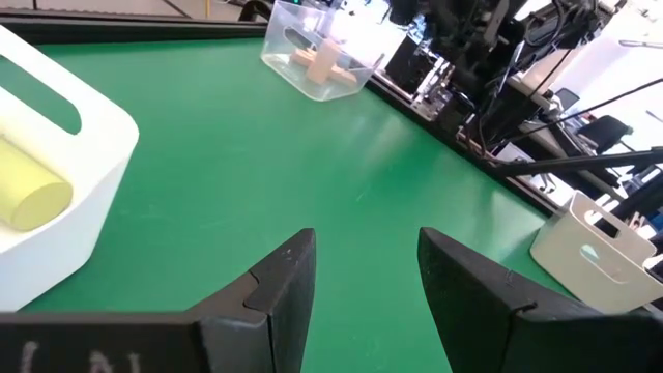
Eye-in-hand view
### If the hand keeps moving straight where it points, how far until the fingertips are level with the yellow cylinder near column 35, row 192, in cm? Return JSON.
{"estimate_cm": 5.9}

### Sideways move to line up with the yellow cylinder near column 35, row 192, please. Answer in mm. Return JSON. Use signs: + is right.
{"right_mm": -160}

